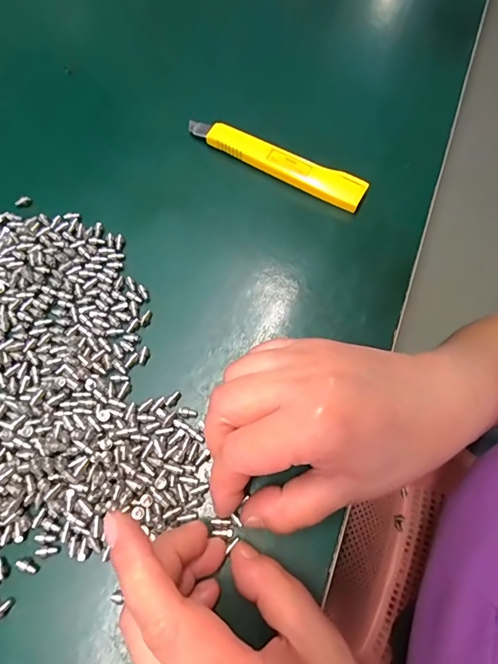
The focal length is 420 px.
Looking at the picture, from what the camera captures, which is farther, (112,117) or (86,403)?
(112,117)

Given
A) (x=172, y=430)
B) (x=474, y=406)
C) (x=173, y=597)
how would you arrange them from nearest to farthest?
(x=173, y=597), (x=474, y=406), (x=172, y=430)

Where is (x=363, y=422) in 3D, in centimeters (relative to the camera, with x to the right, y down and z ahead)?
(4.8, 3.8, 17.7)

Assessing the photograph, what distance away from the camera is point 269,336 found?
24.9 centimetres

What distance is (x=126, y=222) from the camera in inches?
29.28

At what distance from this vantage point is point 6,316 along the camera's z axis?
0.25 m

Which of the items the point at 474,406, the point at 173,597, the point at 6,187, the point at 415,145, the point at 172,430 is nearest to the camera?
the point at 173,597

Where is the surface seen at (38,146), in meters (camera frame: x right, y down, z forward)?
(-0.327, -0.288, 0.656)

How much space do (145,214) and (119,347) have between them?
526 millimetres

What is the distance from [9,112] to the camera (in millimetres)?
601

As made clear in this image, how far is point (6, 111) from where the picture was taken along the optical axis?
0.60 meters

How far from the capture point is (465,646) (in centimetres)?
21.1

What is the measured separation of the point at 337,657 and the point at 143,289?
0.20 meters

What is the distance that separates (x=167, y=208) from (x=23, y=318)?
1.609ft

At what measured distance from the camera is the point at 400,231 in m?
0.28

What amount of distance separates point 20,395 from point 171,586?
0.14 m

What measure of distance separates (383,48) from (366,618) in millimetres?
579

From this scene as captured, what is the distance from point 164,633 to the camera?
141mm

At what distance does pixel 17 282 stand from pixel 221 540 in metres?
0.19

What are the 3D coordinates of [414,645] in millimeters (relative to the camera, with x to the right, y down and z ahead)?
(92, 175, 236)

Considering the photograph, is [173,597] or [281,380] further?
[281,380]

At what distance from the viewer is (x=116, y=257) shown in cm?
26.3

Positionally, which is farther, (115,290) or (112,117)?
(112,117)
